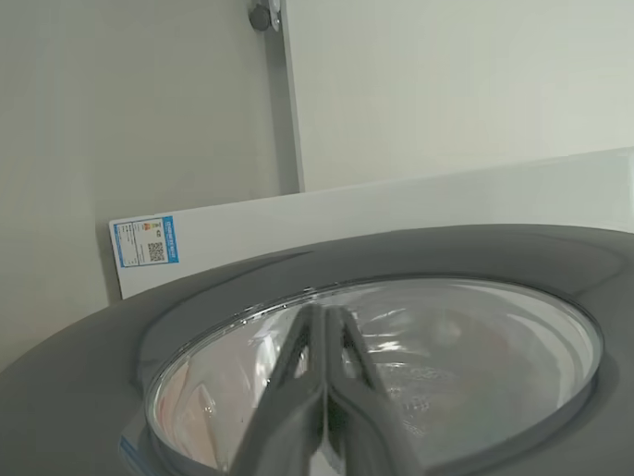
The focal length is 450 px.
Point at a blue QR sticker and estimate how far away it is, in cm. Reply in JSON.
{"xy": [144, 241], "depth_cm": 62.4}
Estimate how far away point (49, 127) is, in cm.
58.7
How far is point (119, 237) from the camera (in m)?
0.64
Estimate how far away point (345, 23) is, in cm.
103.6
